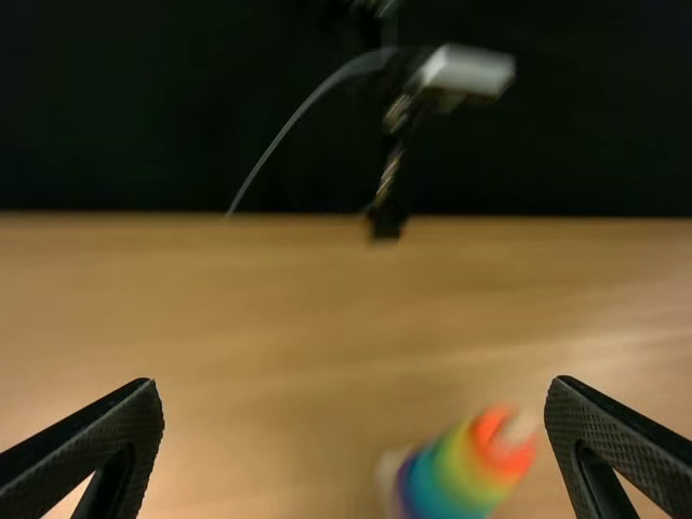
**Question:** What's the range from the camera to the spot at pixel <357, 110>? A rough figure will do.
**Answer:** That's 60 cm.

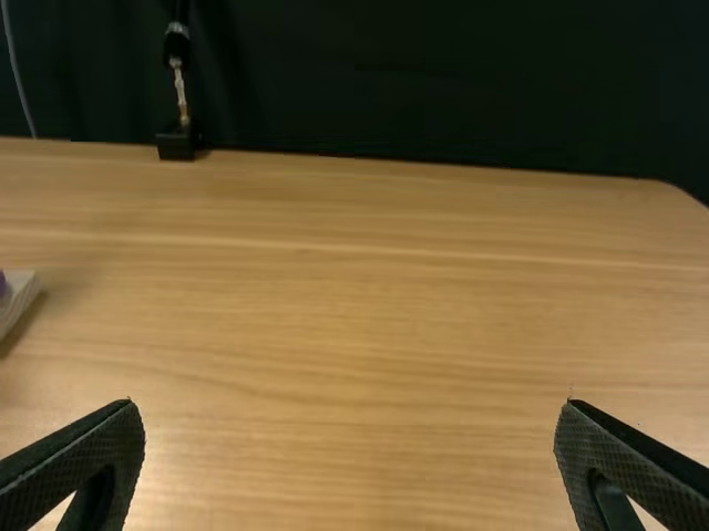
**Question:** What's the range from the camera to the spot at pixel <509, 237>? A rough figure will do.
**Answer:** That's 46 cm.

